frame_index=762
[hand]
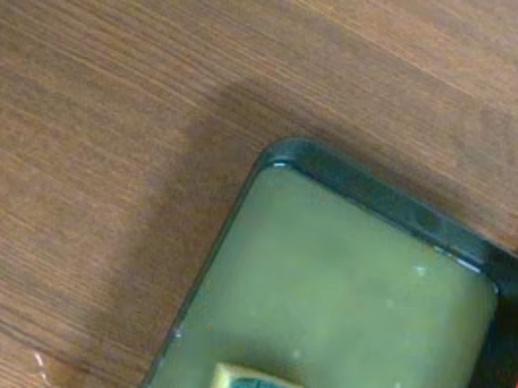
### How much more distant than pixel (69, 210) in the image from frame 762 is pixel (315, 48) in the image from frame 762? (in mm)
59

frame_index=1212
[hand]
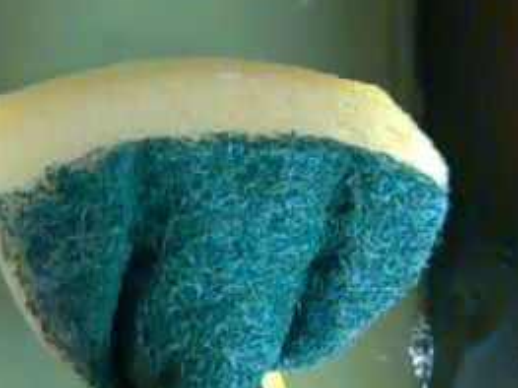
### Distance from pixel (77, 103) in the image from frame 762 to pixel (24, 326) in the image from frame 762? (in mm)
134

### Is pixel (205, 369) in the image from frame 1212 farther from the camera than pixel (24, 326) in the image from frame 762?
no

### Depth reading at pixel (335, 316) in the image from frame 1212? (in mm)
83

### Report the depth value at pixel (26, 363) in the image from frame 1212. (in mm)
154

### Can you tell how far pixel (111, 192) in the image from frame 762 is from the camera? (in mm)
376

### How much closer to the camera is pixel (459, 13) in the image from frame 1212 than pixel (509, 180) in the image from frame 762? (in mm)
298

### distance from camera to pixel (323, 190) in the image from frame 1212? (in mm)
77

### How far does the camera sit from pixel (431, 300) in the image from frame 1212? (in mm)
166

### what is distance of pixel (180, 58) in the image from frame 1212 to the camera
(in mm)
149

